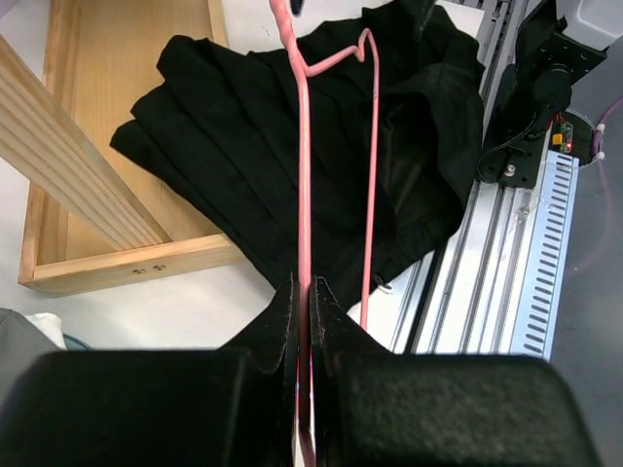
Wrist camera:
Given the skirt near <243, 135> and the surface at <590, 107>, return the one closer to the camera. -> The skirt near <243, 135>.
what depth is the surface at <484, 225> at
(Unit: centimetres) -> Approximately 44.2 cm.
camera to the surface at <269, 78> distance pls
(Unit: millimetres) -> Approximately 433 mm.
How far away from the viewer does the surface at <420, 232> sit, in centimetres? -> Approximately 44.0 cm.
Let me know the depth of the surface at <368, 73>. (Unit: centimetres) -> Approximately 49.6 cm.
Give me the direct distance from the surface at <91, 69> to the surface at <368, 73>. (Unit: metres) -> Approximately 0.398 m.
